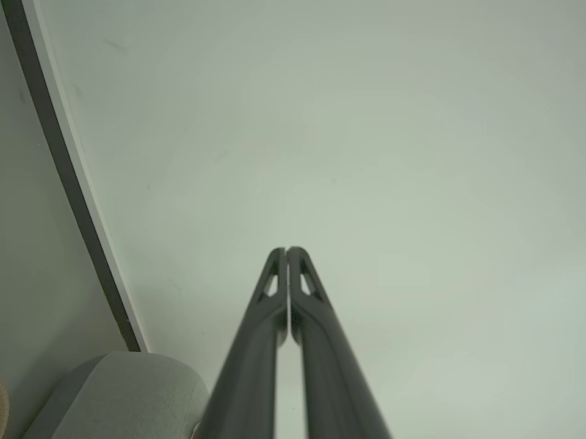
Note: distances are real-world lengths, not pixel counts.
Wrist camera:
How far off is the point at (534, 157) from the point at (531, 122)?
Around 75 millimeters.
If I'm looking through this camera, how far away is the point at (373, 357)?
Its depth is about 908 millimeters.
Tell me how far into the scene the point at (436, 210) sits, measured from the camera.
I'd estimate 683 millimeters.
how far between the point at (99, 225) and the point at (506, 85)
~913 millimeters
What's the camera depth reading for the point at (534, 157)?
626 millimeters from the camera.
